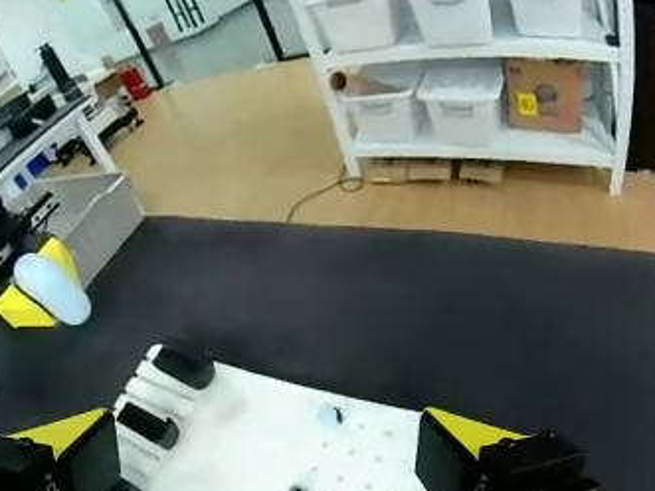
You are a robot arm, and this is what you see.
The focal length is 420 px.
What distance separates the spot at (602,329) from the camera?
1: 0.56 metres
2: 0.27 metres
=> 2
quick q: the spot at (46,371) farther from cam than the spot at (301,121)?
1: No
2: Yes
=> 1
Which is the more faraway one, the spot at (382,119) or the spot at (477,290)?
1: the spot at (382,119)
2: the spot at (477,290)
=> 1
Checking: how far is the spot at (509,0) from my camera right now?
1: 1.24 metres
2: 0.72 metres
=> 1
